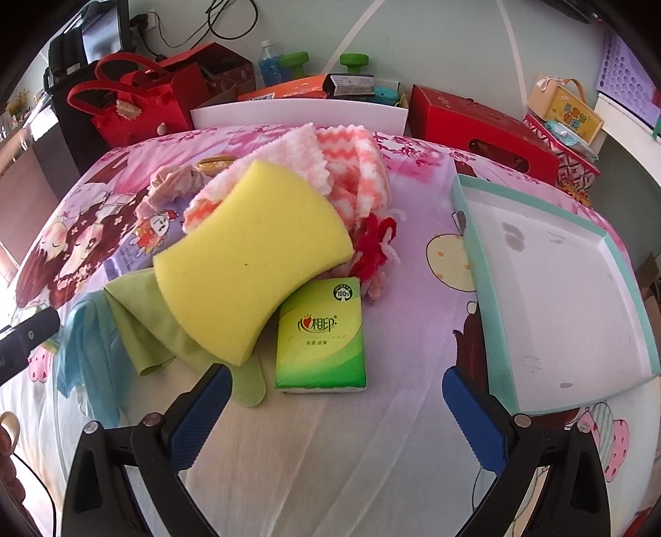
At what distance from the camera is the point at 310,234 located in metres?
0.121

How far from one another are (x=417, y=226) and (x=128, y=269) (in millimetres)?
256

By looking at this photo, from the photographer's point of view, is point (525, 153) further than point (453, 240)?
Yes

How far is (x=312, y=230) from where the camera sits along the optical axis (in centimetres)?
12.1

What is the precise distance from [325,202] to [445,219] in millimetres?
155

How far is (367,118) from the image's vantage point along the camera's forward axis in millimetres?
341

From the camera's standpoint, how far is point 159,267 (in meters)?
0.114

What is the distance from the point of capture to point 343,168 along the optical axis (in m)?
0.176

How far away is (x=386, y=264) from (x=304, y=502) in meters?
0.169

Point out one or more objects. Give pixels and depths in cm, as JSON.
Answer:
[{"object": "green cloth", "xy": [145, 322], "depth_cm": 12.4}, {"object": "pink-white striped towel", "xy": [331, 174], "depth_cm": 16.4}, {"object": "shallow teal-rimmed white box lid", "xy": [471, 231], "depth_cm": 18.6}, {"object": "yellow sponge", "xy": [248, 264], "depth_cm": 11.8}]

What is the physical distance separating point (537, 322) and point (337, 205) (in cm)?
18.7

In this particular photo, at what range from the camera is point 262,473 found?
0.357 ft

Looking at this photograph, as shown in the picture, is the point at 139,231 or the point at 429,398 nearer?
the point at 429,398

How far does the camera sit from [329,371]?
0.123 meters

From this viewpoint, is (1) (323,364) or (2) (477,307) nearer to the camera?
(1) (323,364)

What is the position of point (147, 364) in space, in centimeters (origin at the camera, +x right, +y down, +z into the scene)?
(-11.2, 4.4, 11.7)

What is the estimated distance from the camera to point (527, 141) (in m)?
0.333

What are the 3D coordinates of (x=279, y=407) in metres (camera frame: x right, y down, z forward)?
(-0.031, 0.065, 0.131)
